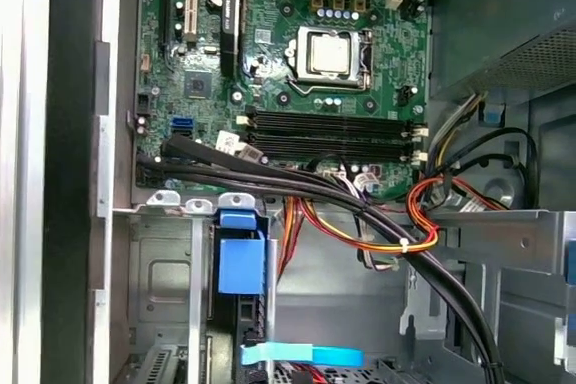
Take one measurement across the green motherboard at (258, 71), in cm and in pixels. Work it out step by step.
Real size ≈ 24.5 cm
Endpoints: (138, 71), (426, 71)
Size in pixels = 426 - 138 = 288 px
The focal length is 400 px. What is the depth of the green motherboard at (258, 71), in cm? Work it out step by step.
Depth = focal length × real size / size in pixels = 400 × 24.5 / 288 = 34.0 cm
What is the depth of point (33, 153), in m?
0.33
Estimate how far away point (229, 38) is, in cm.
25.9
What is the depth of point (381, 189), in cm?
34.0
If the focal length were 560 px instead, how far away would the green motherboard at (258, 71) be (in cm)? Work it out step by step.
Depth = focal length × real size / size in pixels = 560 × 24.5 / 288 = 47.6 cm
